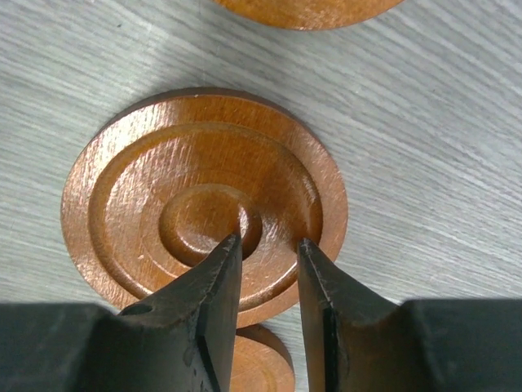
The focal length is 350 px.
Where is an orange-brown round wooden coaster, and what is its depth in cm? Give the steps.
Position in the image: (206, 167)
Edges: (66, 182), (346, 225)
Apparent span = sqrt((346 - 66)^2 + (225 - 182)^2) = 283 px
True span: about 10.7 cm
Distance = focal length * true span / apparent span = 350 * 10.7 / 283 = 13.2 cm
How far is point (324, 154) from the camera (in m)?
0.13
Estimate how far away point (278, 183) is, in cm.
13.6
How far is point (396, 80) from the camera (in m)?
0.13
